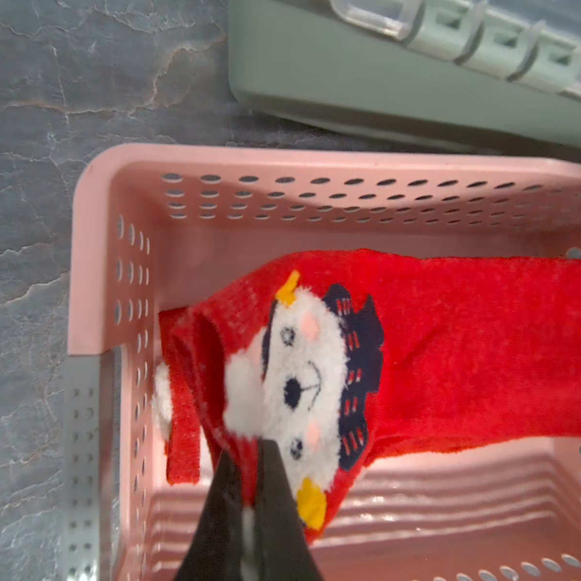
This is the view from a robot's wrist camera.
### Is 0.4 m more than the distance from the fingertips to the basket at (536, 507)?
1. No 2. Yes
2

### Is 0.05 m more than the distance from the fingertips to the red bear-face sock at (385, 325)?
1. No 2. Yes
1

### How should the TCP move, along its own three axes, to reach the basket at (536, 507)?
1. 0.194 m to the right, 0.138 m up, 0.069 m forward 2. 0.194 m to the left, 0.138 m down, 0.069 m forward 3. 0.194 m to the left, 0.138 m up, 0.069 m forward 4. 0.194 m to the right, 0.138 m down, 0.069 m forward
4

